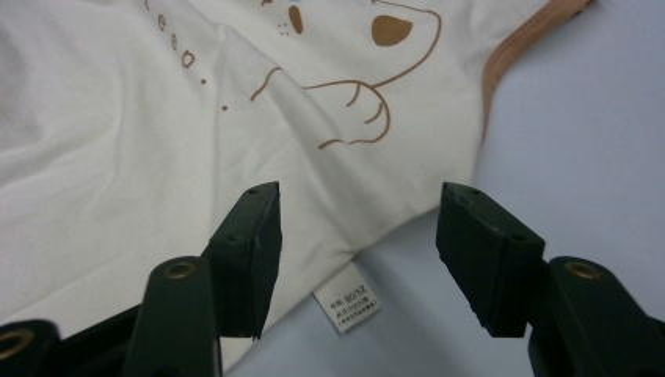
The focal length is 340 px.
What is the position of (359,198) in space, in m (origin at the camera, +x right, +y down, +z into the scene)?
(0.013, 0.004, 0.153)

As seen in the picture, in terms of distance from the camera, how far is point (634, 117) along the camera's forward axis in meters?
0.166

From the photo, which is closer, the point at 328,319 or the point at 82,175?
the point at 328,319

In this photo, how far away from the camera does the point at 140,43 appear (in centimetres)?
18.4

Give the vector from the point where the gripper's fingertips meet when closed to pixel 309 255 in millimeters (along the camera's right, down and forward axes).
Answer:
(-18, 20, 32)

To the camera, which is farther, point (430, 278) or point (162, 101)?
point (162, 101)

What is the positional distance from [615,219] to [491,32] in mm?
112

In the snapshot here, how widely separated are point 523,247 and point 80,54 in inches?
8.84

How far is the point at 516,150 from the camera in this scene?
0.161 m

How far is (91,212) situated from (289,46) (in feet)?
0.416

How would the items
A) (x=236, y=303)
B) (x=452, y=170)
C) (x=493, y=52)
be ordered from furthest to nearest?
1. (x=493, y=52)
2. (x=452, y=170)
3. (x=236, y=303)

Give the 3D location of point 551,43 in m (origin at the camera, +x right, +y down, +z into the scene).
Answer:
(0.119, -0.079, 0.182)

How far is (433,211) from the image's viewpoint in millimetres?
151

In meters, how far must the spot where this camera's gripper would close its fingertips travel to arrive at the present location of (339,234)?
0.037

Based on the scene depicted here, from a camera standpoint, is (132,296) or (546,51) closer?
(132,296)

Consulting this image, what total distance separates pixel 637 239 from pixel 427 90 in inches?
4.45

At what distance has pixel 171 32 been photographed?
0.614 ft

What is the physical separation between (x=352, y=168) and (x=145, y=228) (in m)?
0.095

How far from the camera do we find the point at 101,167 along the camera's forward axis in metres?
0.159

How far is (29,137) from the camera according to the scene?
0.165m

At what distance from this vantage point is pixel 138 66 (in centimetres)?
17.9

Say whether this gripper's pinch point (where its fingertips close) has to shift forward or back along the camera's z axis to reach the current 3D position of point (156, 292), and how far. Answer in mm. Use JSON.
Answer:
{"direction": "back", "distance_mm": 50}

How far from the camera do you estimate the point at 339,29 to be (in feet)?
0.611

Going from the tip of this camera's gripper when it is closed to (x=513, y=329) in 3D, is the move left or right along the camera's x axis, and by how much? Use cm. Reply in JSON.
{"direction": "right", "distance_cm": 3.0}

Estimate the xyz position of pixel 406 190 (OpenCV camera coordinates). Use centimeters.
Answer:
(3.4, 0.1, 15.4)

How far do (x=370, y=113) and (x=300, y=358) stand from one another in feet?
0.374

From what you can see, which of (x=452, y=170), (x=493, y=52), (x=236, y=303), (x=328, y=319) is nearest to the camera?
(x=236, y=303)
